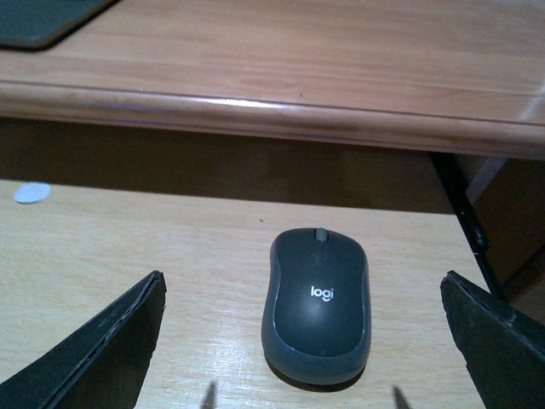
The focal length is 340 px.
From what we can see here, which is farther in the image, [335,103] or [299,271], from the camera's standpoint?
[335,103]

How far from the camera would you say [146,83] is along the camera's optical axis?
235 mm

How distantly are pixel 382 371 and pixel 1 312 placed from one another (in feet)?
0.680

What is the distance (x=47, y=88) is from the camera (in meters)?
0.215

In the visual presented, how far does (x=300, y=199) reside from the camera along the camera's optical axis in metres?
0.263

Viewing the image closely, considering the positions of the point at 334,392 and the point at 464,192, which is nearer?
the point at 334,392

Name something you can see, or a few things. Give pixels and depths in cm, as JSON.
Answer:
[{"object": "mouse", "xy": [317, 308], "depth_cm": 16.6}, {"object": "pale wooden pull-out shelf", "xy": [127, 247], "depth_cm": 22.5}, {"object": "small white disc", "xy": [32, 194], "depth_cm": 24.9}]

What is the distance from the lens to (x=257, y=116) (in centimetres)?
21.3

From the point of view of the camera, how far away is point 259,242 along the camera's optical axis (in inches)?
9.18

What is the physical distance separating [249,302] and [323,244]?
55mm

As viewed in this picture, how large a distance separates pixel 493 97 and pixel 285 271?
20.0cm

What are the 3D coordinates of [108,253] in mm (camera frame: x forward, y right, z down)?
(221, -107, 29)

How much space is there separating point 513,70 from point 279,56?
7.79 inches

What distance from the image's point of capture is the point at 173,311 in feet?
0.634

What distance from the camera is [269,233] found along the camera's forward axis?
0.785 ft

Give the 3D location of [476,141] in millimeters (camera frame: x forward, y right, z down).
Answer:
(212, 128, -42)

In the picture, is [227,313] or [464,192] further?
[464,192]

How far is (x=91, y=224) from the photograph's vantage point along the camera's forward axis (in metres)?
0.236
